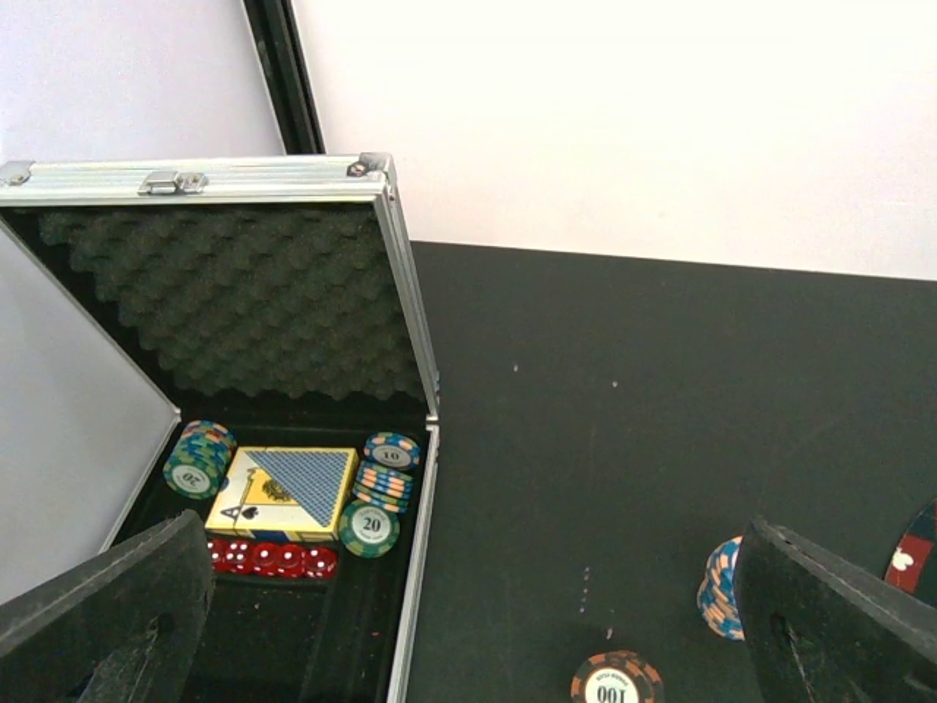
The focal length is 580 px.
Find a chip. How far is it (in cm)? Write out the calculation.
Location: (612, 677)
Opposite edges: (574, 676), (659, 676)
Size in pixels = 659 - 574 = 85 px
Physical size ~ 4.5 cm
Distance from the camera = focal length * physical size / size in pixels = 580 * 4.5 / 85 = 30.7 cm
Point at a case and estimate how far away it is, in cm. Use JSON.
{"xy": [239, 293], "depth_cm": 33.7}
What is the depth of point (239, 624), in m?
0.349
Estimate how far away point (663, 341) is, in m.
0.520
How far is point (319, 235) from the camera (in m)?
0.293
